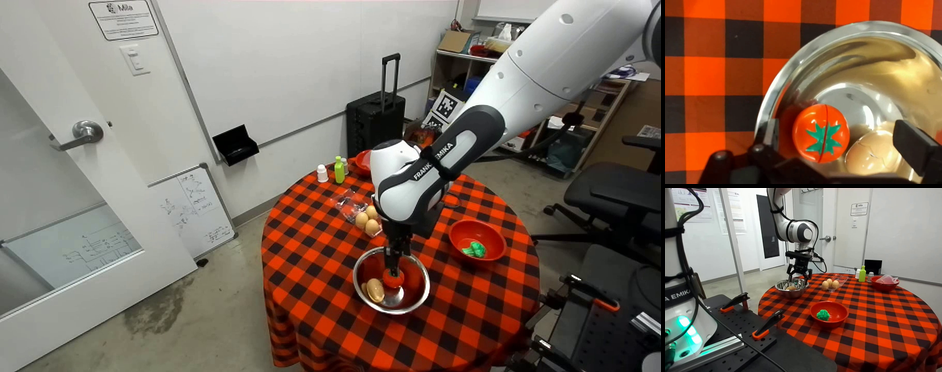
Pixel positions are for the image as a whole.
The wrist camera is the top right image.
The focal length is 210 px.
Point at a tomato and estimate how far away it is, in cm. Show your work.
Pixel: (812, 137)
Edges: (813, 105), (827, 162)
Size in the image = √((827 − 813)² + (162 − 105)²) = 59 px
True size ≈ 5.9 cm
Depth = focal length × true size ÷ size in the image = 210 × 5.9 ÷ 59 = 21.0 cm
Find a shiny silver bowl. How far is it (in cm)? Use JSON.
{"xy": [864, 28], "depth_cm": 16.8}
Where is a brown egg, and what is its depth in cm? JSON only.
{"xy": [871, 154], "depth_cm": 21.8}
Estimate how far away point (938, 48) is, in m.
0.177
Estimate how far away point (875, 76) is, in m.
0.220
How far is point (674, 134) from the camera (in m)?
0.222
